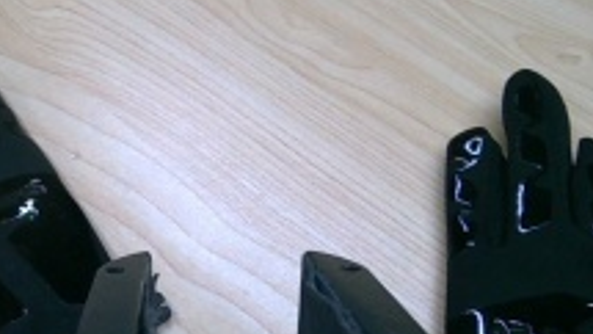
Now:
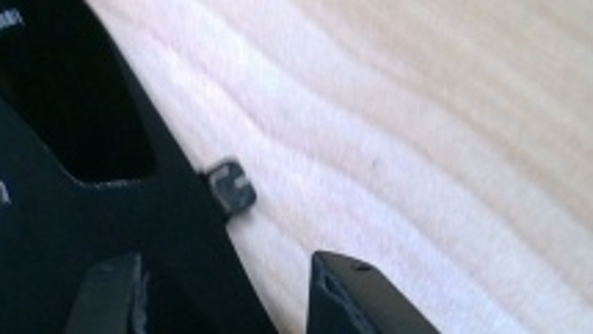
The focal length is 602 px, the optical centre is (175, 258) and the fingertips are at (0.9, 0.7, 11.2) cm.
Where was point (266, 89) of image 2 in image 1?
[180, 250]
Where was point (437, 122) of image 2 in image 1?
[281, 268]
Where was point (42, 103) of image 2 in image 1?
[48, 261]
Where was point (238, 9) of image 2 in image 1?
[167, 203]
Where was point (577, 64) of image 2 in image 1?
[362, 233]
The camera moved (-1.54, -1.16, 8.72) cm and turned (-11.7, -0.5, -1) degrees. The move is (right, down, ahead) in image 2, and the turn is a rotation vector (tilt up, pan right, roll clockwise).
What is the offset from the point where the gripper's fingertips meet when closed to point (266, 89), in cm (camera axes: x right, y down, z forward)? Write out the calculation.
In image 1: (180, 250)
Lens distortion: small
With the camera's turn undone = (180, 250) rotated by (11.7, 0.5, 1) degrees = (187, 125)
Parallax in x = 187 - 266 = -79 px
Pixels from centre = 187 - 175 = 12 px
Depth = (focal length × move right - pixels from centre × move ahead) / parallax = (602 × (-1.54) - 12 × 8.72) / (-79) = (-927.08 - 104.64) / (-79) = -1031.72 / (-79) = 13.1 cm
Right of the camera = (x - centre x) × depth / focal length = (266 - 175) × 13.1 / 602 = 2.0 cm
Down from the camera = (y - centre y) × depth / focal length = (89 - 258) × 13.1 / 602 = -3.7 cm
Offset = (right, down, depth) - fingertips = (2.0, -3.7, 13.1) - (0.9, 0.7, 11.2) = (1.1, -4.4, 1.9) cm
Would closing now pinch that exact spot? no
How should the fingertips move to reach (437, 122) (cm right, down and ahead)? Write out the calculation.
In image 1: (281, 268)
Lens distortion: small
With the camera's turn undone = (281, 268) rotated by (11.7, 0.5, 1) degrees = (289, 146)
Parallax in x = 289 - 437 = -148 px
Pixels from centre = 289 - 175 = 114 px
Depth = (focal length × move right - pixels from centre × move ahead) / parallax = (602 × (-1.54) - 114 × 8.72) / (-148) = (-927.08 - 994.08) / (-148) = -1921.16 / (-148) = 13.0 cm
Right of the camera = (x - centre x) × depth / focal length = (437 - 175) × 13.0 / 602 = 5.7 cm
Down from the camera = (y - centre y) × depth / focal length = (122 - 258) × 13.0 / 602 = -2.9 cm
Offset = (right, down, depth) - fingertips = (5.7, -2.9, 13.0) - (0.9, 0.7, 11.2) = (4.8, -3.6, 1.8) cm
Would closing now pinch that exact spot? no
